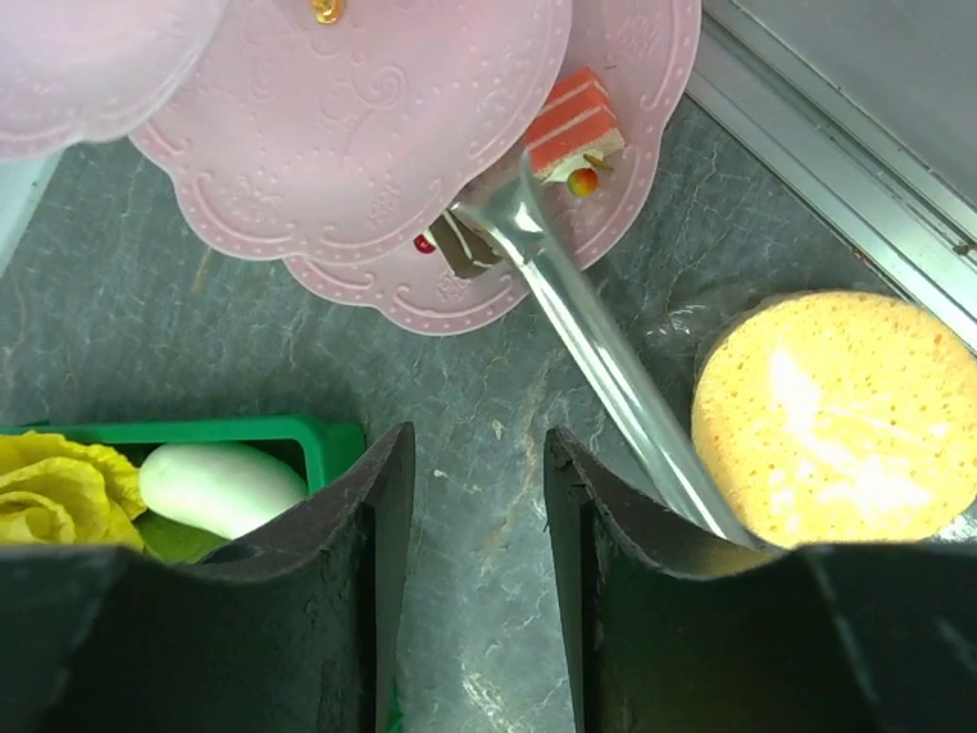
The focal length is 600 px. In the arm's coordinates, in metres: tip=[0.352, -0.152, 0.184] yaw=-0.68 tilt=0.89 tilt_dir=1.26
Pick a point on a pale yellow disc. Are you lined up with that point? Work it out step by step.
Pale yellow disc: at (835, 405)
Spot straight below the gripper: (595, 387)
Error right in the image ≈ 0.095 m
Error up in the image ≈ -0.004 m
Image right, in the arm's axes = (cos(yaw), sin(yaw)) = (cos(-0.68), sin(-0.68)) = (0.778, -0.629)
Image up, in the arm's axes = (-sin(yaw), cos(yaw)) = (0.629, 0.778)
Move = error right × image right + error up × image up = 0.095 × (0.778, -0.629) + (-0.004) × (0.629, 0.778) = (0.071, -0.063) m
New position = tip + move = (0.352, -0.152) + (0.071, -0.063) = (0.423, -0.215) m
Distance to move = √(0.071² + (-0.063)²) = 0.095 m
Lined up (within 0.02 m)? 0.095 ≥ 0.02, so no
